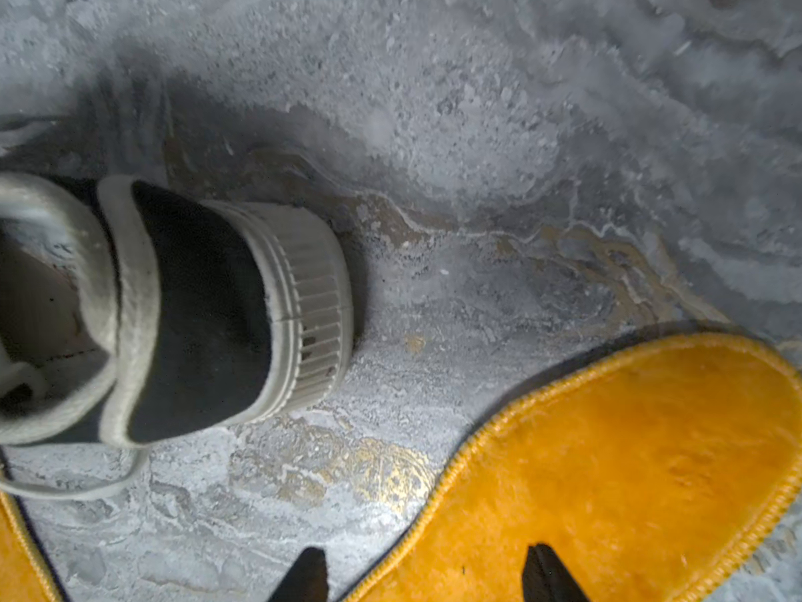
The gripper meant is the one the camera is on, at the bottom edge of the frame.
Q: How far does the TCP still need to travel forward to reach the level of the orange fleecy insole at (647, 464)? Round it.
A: 0.05 m or so.
